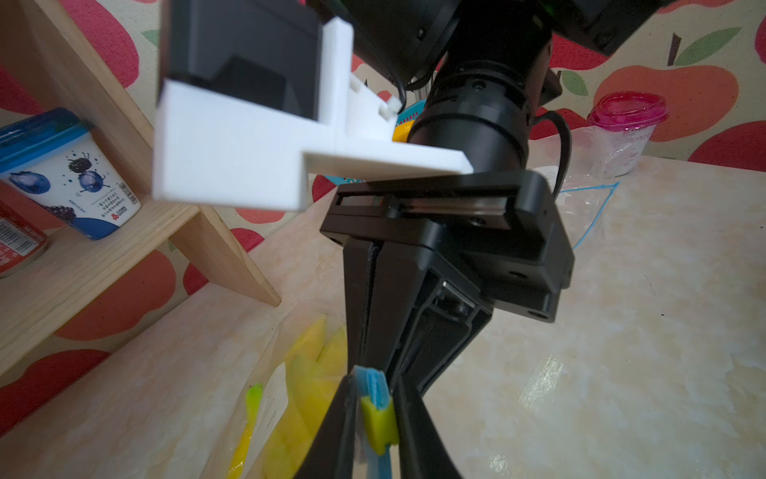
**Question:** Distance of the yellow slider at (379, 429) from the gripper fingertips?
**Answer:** Around 2.5 centimeters, I'd say.

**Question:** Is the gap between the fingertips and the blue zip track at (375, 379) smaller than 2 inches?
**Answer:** yes

